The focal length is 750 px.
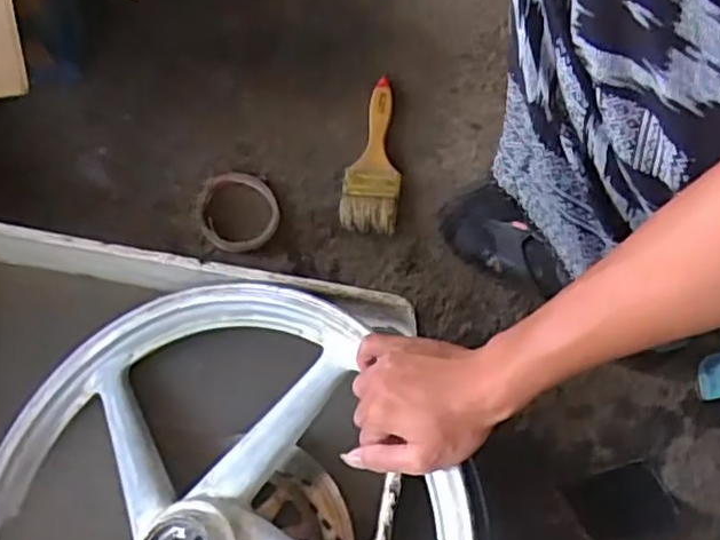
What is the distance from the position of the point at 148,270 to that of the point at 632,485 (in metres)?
0.474

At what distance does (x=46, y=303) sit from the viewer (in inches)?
29.78

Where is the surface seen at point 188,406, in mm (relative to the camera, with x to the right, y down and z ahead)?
(-163, 130, 724)

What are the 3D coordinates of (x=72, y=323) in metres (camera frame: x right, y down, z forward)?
(-0.287, 0.053, 0.766)

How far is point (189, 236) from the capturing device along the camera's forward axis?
0.779m

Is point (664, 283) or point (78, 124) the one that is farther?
point (78, 124)

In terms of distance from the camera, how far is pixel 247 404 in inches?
28.17

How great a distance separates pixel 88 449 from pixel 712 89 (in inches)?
23.53

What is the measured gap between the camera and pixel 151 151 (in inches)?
31.58

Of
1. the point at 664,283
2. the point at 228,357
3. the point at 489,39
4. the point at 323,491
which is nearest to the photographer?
the point at 664,283

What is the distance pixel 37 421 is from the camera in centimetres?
68.4

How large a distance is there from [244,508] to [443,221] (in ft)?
1.131

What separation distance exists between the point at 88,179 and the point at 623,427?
589 millimetres

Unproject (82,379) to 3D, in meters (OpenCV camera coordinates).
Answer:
(-0.248, 0.098, 0.687)

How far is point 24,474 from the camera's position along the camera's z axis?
683mm

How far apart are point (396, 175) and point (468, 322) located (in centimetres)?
17.1

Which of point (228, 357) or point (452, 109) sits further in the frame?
point (452, 109)

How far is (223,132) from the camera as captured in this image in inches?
31.74

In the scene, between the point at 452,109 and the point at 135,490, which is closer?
the point at 135,490

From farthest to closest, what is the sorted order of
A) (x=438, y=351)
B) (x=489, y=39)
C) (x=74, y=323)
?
(x=489, y=39)
(x=74, y=323)
(x=438, y=351)

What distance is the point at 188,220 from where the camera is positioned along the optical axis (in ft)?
2.558

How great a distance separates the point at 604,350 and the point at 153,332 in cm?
40.3

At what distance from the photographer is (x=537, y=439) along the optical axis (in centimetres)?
70.6
